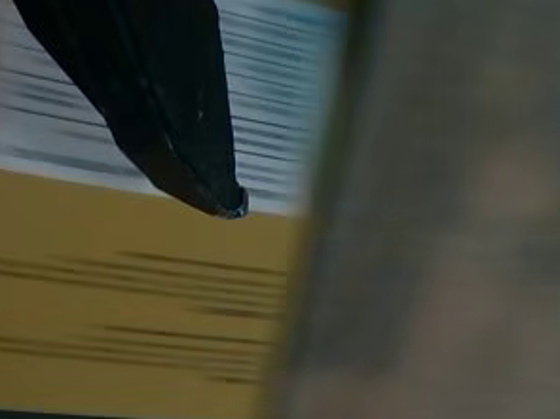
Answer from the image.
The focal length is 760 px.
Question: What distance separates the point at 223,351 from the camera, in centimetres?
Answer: Around 17.9 centimetres.

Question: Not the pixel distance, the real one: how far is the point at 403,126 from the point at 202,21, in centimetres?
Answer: Around 15.6 centimetres, point to point.

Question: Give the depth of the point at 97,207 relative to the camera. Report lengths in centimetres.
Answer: It's 16.4 centimetres away.

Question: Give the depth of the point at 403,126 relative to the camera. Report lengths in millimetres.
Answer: 244 millimetres or so.

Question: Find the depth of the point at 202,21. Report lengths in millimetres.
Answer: I'd estimate 96 millimetres.

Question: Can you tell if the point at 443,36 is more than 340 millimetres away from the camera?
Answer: Nope.

